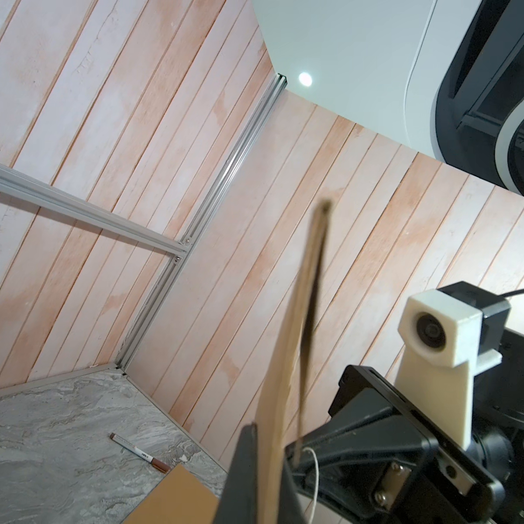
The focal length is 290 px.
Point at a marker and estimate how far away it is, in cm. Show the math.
Location: (118, 439)
Endpoints: (111, 433), (168, 471)
Apparent span = √((168 - 111)² + (471 - 433)²) = 69 px
Actual span ≈ 14.0 cm
Depth = focal length · actual span / apparent span = 290 · 14.0 / 69 = 58.8 cm
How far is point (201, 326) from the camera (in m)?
0.864
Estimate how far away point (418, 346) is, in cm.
17.2
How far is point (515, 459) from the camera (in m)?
0.217
